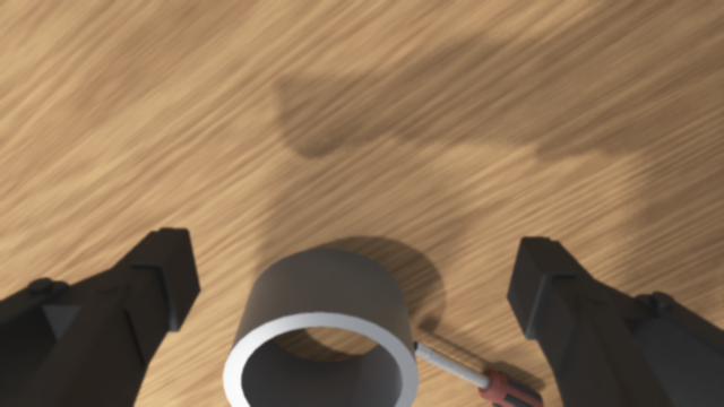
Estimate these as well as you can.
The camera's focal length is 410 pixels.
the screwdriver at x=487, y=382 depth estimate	24.5 cm
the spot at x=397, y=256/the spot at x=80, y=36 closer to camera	the spot at x=80, y=36
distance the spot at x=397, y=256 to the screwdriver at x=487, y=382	10.2 cm
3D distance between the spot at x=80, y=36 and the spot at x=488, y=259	21.2 cm
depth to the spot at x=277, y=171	19.3 cm
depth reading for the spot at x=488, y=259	21.9 cm
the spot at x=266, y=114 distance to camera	18.0 cm
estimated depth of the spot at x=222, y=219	20.4 cm
